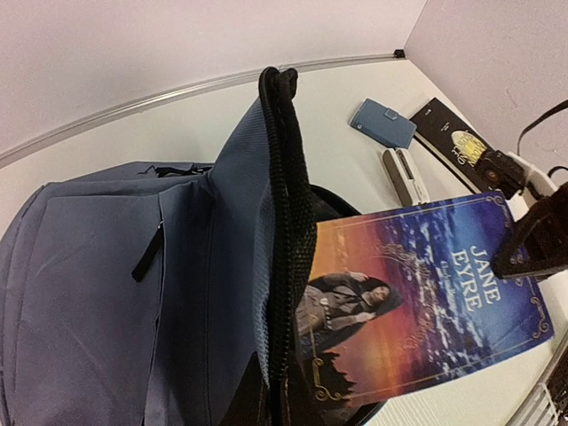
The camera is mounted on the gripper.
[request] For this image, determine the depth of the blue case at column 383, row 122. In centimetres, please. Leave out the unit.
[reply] 48.0
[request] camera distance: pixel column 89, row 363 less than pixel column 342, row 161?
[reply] yes
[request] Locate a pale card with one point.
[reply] can't see any pale card
